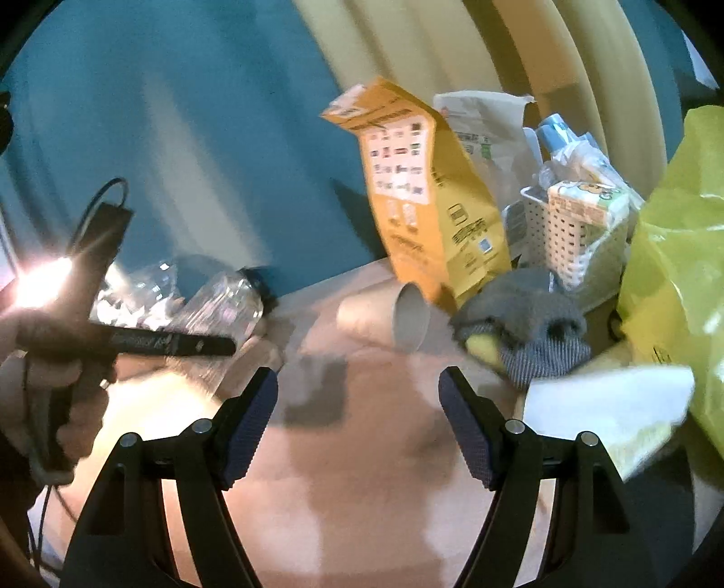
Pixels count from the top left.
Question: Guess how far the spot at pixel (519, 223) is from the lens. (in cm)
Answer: 28.6

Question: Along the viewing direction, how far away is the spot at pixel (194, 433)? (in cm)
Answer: 6.8

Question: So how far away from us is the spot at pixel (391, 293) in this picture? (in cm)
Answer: 27.9

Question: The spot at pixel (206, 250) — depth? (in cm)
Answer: 46.7

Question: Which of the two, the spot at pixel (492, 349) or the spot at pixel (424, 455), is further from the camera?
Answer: spot at pixel (492, 349)

